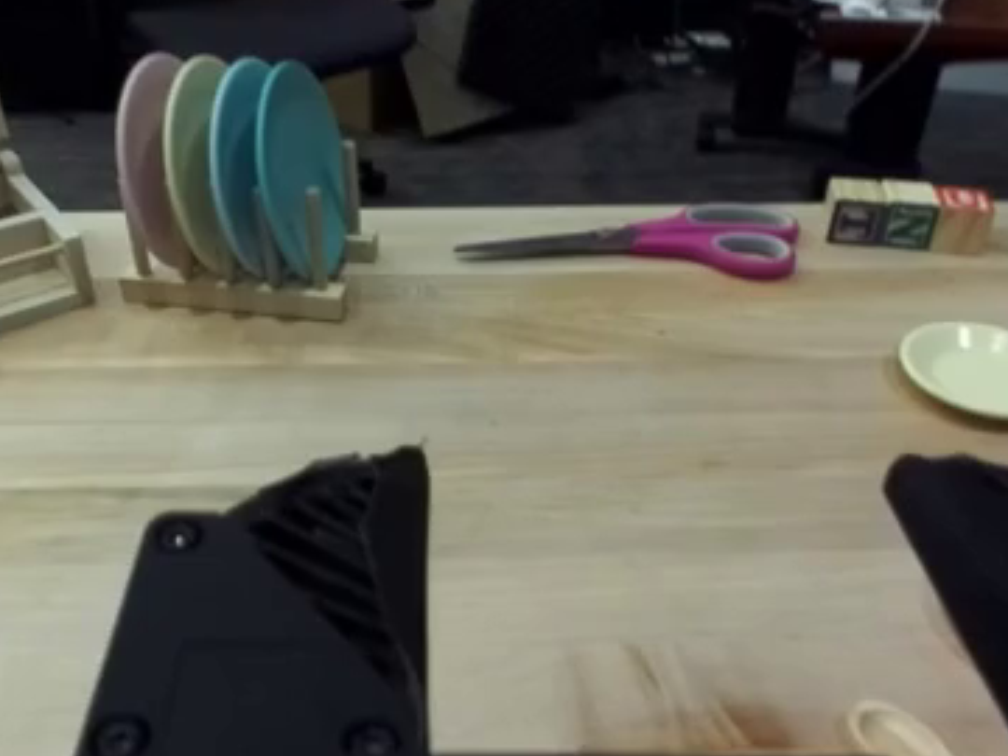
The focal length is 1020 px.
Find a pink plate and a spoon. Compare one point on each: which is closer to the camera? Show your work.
Pink plate: at (155, 233), depth ~ 52.8 cm
Spoon: at (883, 732), depth ~ 34.3 cm
Depths: 34.3 < 52.8
Answer: spoon
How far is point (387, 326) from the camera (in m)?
0.549
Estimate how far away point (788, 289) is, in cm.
57.6
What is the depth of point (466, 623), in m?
0.382
